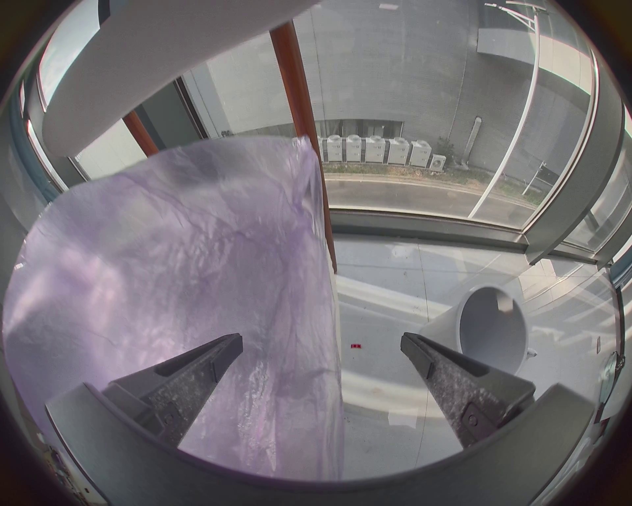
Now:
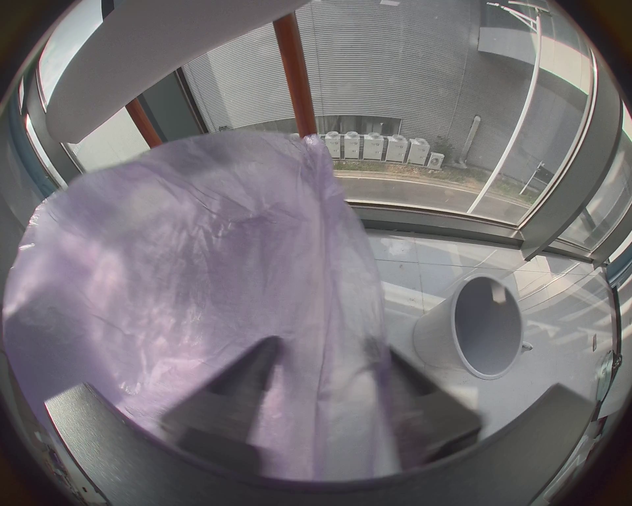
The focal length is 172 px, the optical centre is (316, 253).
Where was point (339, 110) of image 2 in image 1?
[341, 114]
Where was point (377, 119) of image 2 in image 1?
[378, 122]
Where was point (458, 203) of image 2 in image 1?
[461, 205]
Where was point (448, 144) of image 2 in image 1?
[449, 146]
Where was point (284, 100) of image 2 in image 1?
[284, 106]
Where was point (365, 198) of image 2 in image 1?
[368, 203]
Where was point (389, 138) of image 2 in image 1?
[391, 141]
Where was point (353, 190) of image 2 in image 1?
[355, 193]
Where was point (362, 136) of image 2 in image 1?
[364, 140]
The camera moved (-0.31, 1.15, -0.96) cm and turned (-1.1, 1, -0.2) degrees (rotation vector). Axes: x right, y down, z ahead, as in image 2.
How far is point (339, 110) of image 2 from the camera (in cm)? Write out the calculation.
Match in image 1: (341, 114)
Lens distortion: too large to triangulate
Estimated depth ≈ 38.6 cm
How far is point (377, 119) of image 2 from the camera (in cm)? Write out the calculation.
Match in image 1: (378, 122)
Lens distortion: too large to triangulate
Estimated depth ≈ 38.6 cm
